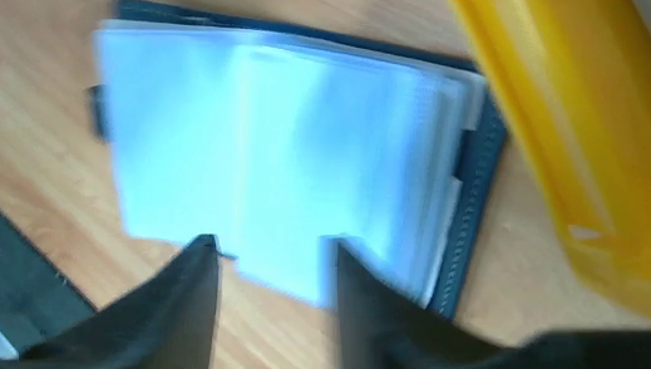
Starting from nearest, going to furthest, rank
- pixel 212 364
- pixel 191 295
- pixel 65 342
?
pixel 65 342 → pixel 191 295 → pixel 212 364

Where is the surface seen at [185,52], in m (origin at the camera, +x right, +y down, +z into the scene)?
(-0.051, -0.048, 0.190)

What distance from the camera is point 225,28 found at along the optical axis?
19.4 centimetres

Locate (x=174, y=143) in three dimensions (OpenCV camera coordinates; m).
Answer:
(-0.060, -0.016, 0.208)

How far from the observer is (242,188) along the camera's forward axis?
20.8 cm

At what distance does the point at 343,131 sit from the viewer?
0.582 feet

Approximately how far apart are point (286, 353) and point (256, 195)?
0.082m

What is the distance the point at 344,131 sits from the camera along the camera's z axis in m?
0.177

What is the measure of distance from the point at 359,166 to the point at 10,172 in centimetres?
27.4

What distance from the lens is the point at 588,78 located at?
4.34 inches

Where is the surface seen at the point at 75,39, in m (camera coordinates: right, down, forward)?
(-0.125, -0.073, 0.259)

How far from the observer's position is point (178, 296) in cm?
10.5

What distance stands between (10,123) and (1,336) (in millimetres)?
209

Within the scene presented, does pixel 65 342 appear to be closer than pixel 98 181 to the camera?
Yes

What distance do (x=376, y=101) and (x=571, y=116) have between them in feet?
0.221

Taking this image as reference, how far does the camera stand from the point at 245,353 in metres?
0.261

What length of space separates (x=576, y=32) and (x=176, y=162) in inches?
5.94

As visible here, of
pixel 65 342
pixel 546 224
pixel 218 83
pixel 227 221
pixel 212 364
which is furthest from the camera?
pixel 212 364

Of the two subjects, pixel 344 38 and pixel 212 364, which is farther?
pixel 212 364

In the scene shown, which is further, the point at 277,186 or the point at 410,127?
the point at 277,186

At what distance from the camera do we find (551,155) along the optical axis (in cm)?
12.3

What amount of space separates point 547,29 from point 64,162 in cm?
27.4

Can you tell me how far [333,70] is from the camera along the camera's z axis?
17.3 centimetres
